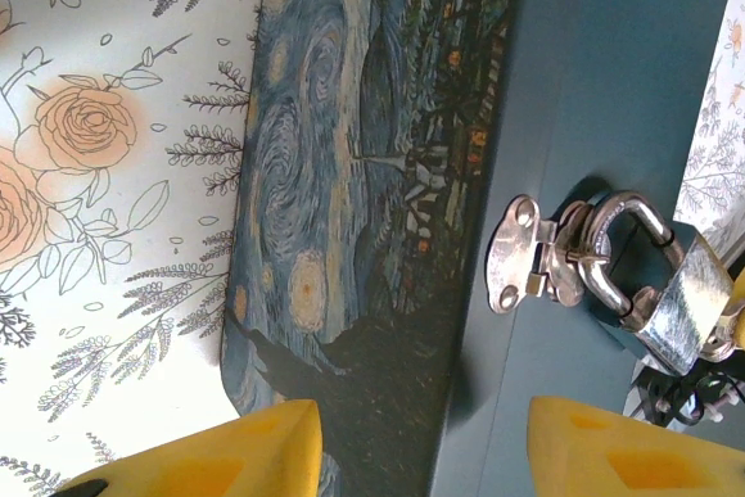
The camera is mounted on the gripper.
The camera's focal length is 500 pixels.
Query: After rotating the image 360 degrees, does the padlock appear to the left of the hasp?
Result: No.
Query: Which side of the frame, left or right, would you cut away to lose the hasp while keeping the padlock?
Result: Left.
